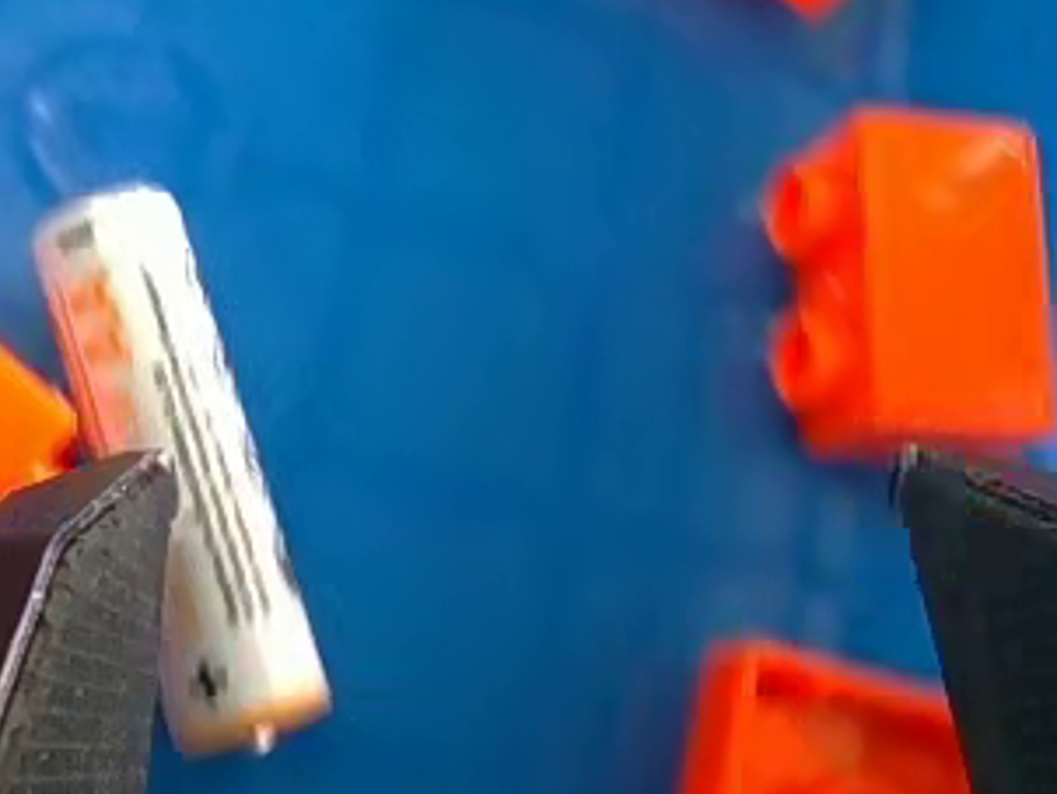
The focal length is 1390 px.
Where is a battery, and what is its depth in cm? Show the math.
Pixel: (152, 383)
Endpoints: (101, 193), (261, 751)
Apparent span = sqrt((261 - 101)**2 + (751 - 193)**2) = 580 px
Physical span ~ 5.2 cm
Distance = focal length * physical span / apparent span = 1390 * 5.2 / 580 = 12.5 cm
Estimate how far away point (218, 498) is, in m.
0.121
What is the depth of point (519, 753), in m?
0.127
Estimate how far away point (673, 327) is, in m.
0.141
